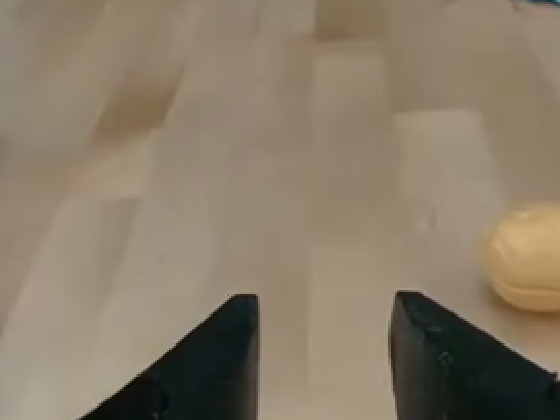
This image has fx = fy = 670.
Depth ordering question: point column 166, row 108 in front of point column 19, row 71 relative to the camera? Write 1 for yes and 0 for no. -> 1
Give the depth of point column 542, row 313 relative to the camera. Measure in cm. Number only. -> 26.8
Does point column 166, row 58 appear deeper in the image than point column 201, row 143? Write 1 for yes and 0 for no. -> 1
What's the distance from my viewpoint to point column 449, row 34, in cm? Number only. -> 45.6
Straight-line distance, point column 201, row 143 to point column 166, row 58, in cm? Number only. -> 12.3
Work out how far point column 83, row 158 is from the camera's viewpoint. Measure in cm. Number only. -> 40.4
